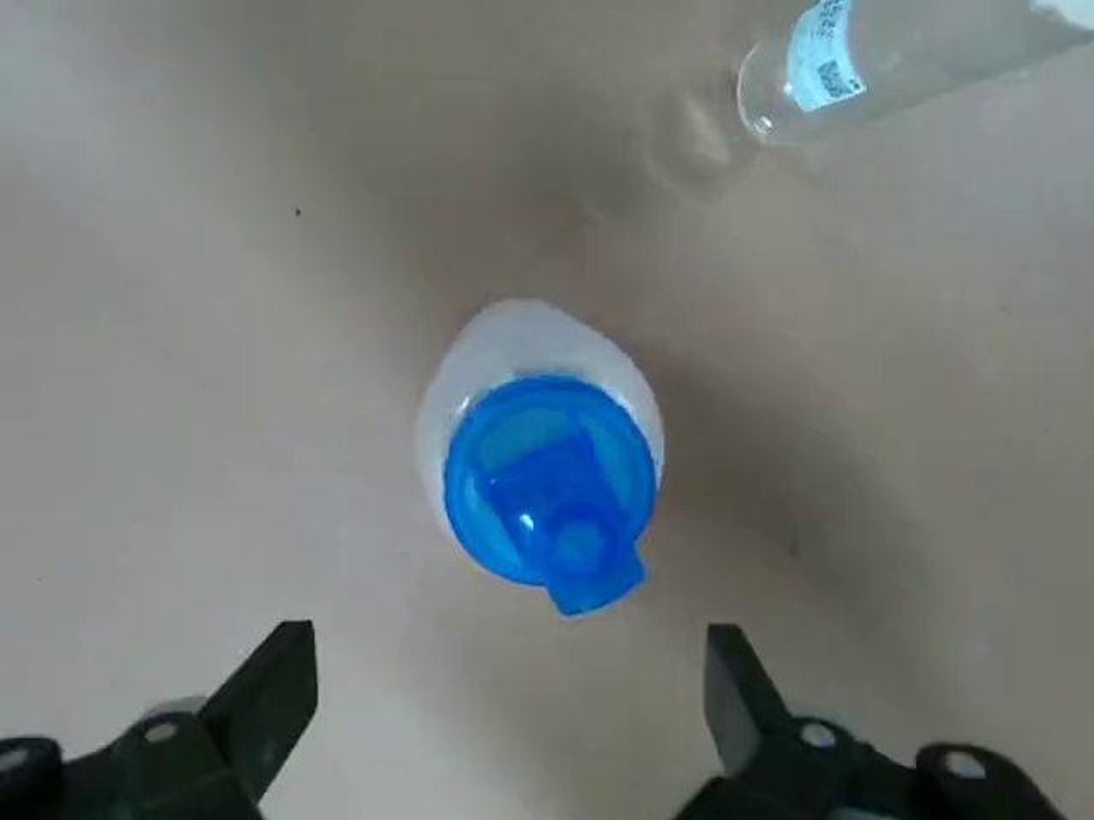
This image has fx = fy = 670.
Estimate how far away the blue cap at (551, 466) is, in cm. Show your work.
Real size ≈ 6.1 cm
Edges: (535, 585), (565, 376)
Size in pixels = √((565 − 535)² + (585 − 376)²) = 211 px
Distance from the camera = focal length × real size ÷ size in pixels = 670 × 6.1 ÷ 211 = 19.4 cm
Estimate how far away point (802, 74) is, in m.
0.29
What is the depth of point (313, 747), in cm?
47.6
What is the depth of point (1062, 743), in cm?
52.6
